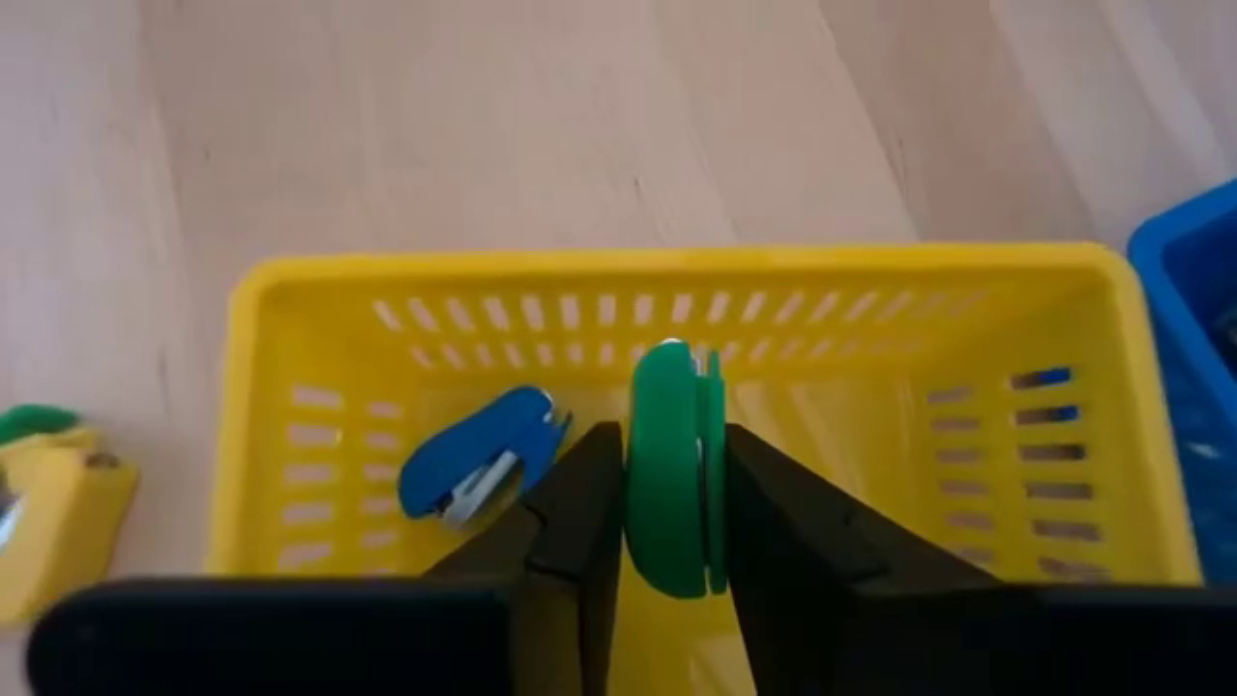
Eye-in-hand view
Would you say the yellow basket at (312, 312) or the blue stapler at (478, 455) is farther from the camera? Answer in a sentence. Of the yellow basket at (312, 312) and the blue stapler at (478, 455), the one with the larger depth is the blue stapler.
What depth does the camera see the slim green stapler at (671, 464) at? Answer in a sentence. The slim green stapler at (671, 464) lies at roughly 92 mm from the camera.
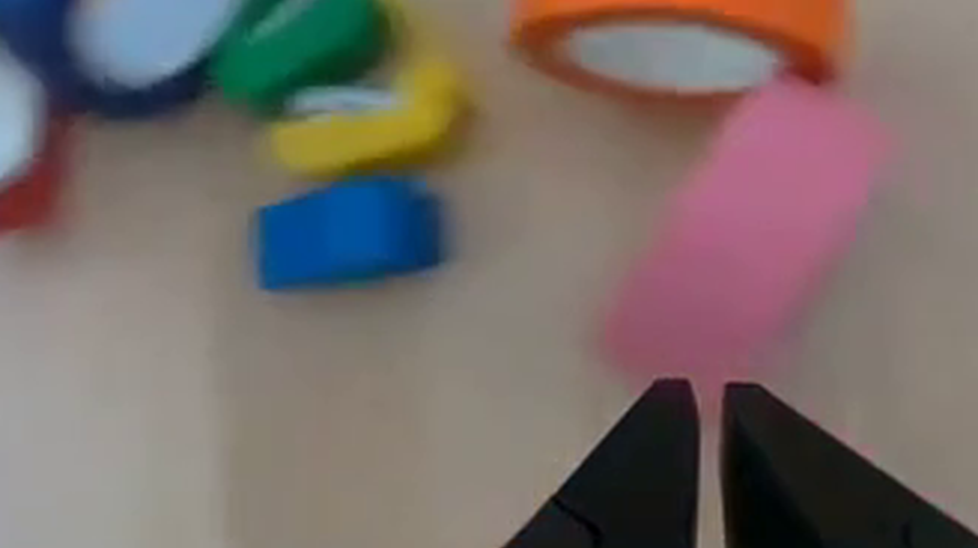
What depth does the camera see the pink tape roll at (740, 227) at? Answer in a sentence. The pink tape roll at (740, 227) lies at roughly 148 mm from the camera.
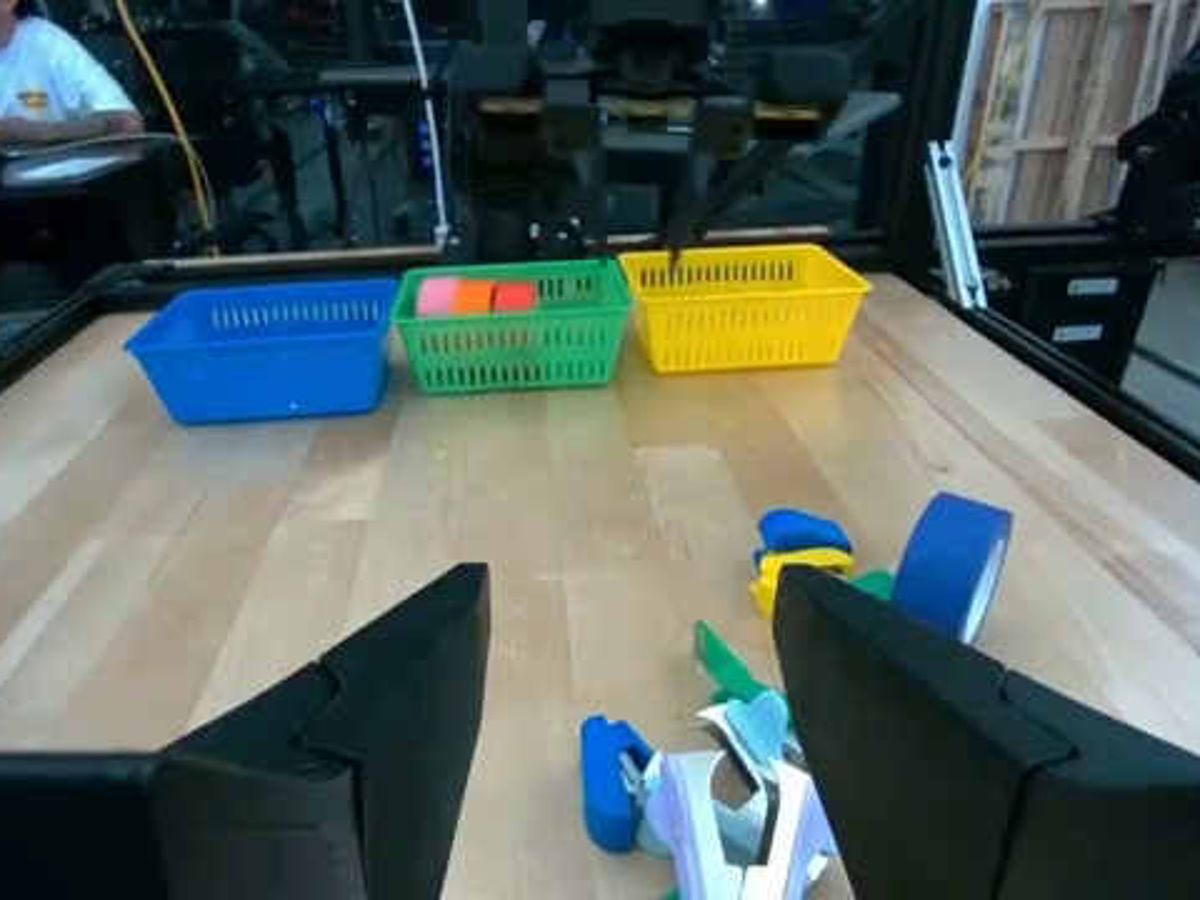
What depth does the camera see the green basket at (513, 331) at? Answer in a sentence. The green basket at (513, 331) lies at roughly 499 mm from the camera.
